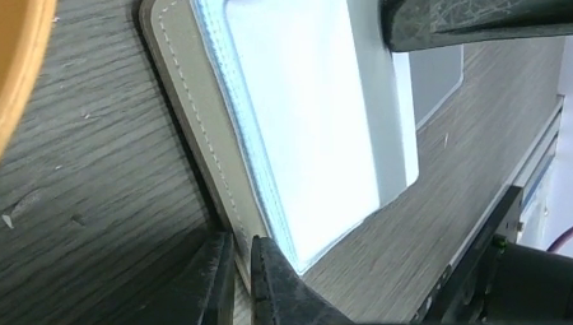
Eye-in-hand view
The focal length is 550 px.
Work out how far point x=185, y=238 is from point x=380, y=296. (Unit: mm) A rough figure will do. Don't use digits.
Answer: One hundred fifty-three millimetres.
What's the camera depth reading for point x=55, y=102 (mm)? A rough figure will do. Don't use digits.
Answer: Ninety-nine millimetres.
Any idea how far point x=203, y=250 is from point x=178, y=154 (mm)? A rough figure will do. Don't use digits.
Answer: Twenty-three millimetres.
